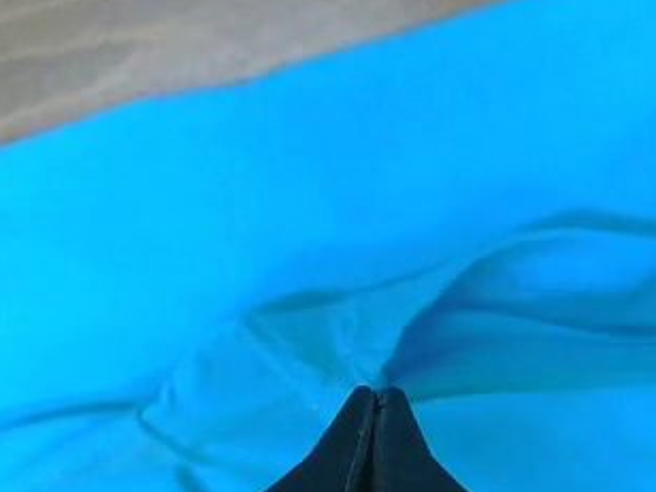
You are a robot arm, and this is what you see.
Calculate the distance from the surface at (505, 214) to the surface at (369, 158). Tell me briefly.
Answer:
~0.032m
From the camera, how far is the surface at (369, 158)? Tell me briefly.
Answer:
Looks like 0.184m.
Checking: how far is the surface at (128, 237) from the surface at (190, 15)? Tell me briefly.
Answer:
Estimated: 0.054m.
